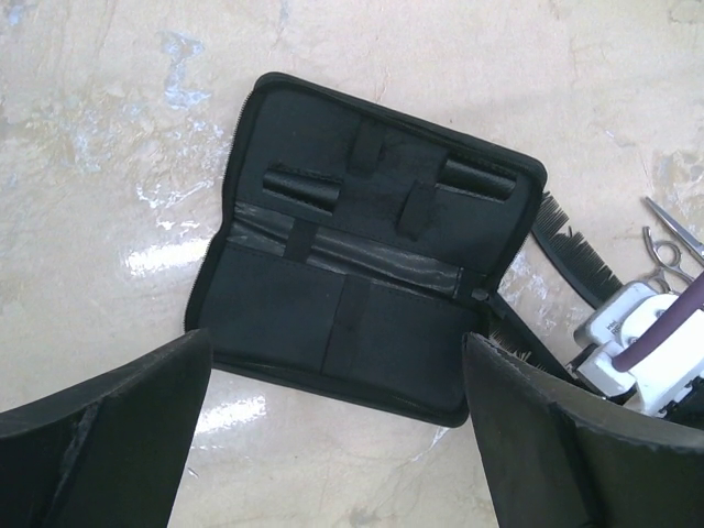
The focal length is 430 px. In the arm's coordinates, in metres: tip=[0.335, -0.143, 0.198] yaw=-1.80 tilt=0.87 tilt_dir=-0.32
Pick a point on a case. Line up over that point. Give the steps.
Case: pixel (377, 222)
Spot straight below the gripper: (320, 306)
Error right in the image ~ 0.043 m
Error up in the image ~ 0.062 m
Image right, in the arm's axes = (cos(yaw), sin(yaw)) = (cos(-1.80), sin(-1.80)) = (-0.227, -0.974)
Image up, in the arm's axes = (-sin(yaw), cos(yaw)) = (0.974, -0.227)
Move = error right * image right + error up * image up = 0.043 * (-0.227, -0.974) + 0.062 * (0.974, -0.227) = (0.051, -0.056) m
New position = tip + move = (0.335, -0.143) + (0.051, -0.056) = (0.386, -0.199) m
Distance to move = sqrt(0.051**2 + (-0.056)**2) = 0.076 m
Lined up to begin with (within 0.02 m)? 0.076 >= 0.02, so no
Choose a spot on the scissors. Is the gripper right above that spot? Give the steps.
Scissors: pixel (666, 264)
Spot straight below the gripper: (320, 306)
Error right in the image ~ 0.298 m
Error up in the image ~ 0.033 m
Image right, in the arm's axes = (cos(yaw), sin(yaw)) = (cos(-1.80), sin(-1.80)) = (-0.227, -0.974)
Image up, in the arm's axes = (-sin(yaw), cos(yaw)) = (0.974, -0.227)
Move = error right * image right + error up * image up = 0.298 * (-0.227, -0.974) + 0.033 * (0.974, -0.227) = (-0.036, -0.298) m
New position = tip + move = (0.335, -0.143) + (-0.036, -0.298) = (0.299, -0.441) m
Distance to move = sqrt((-0.036)**2 + (-0.298)**2) = 0.300 m
Lined up (within 0.02 m)? 0.300 >= 0.02, so no
